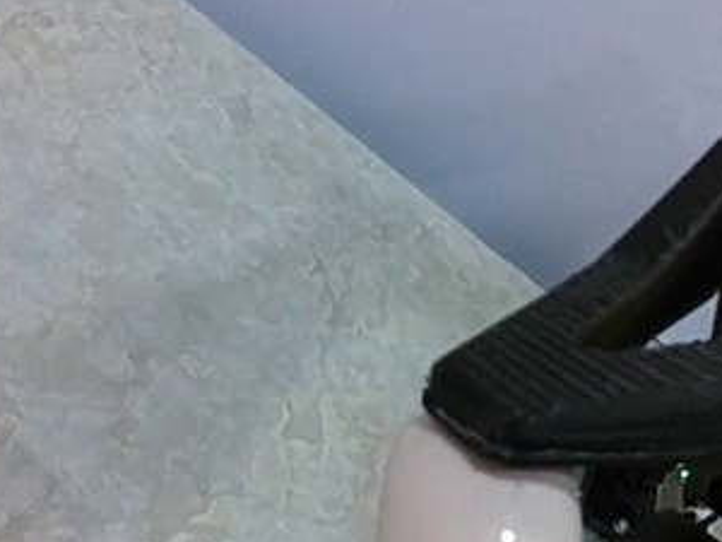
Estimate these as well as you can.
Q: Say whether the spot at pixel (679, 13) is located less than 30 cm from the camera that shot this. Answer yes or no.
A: No.
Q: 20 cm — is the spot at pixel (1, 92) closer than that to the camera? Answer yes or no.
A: No.
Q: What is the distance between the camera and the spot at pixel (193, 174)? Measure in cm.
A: ~60.8 cm.
